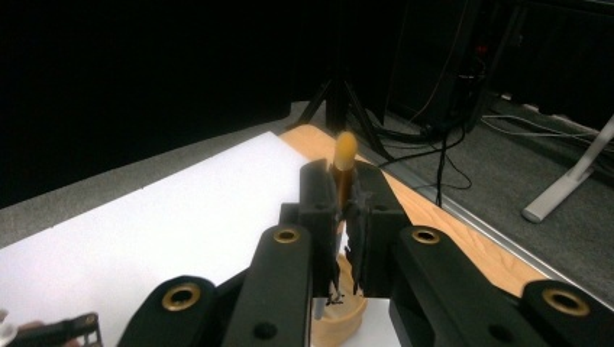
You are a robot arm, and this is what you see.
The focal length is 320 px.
please estimate depth for the spot at pixel (x=329, y=113)

1.63 m

Guess how far the spot at pixel (x=132, y=135) is from the lens.

1.19 m

Looking at this photo, what's the depth of the cup at (x=341, y=321)?

0.27 m

how far behind the spot at pixel (x=175, y=142), depth-wise, is the spot at pixel (x=540, y=84)?

0.42 m

From the spot at pixel (x=175, y=142), how far is the cup at (x=341, y=321)?

1.22 m

